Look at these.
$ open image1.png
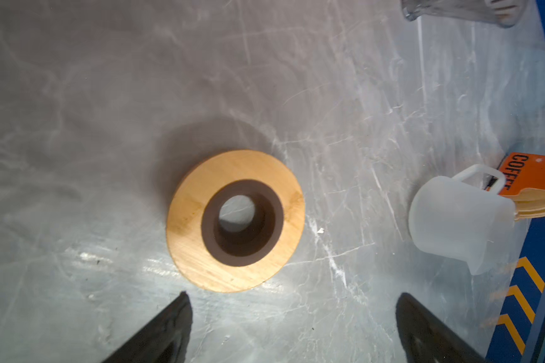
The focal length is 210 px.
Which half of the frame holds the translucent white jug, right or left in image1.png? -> Right
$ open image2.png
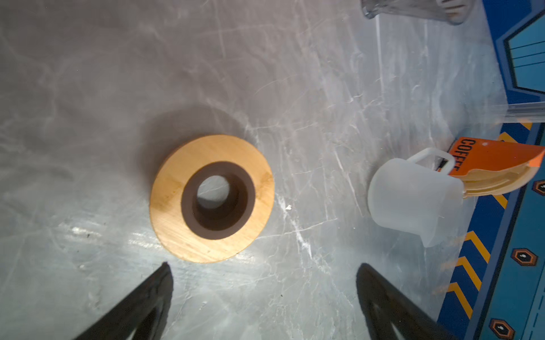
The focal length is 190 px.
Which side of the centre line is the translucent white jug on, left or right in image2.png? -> Right
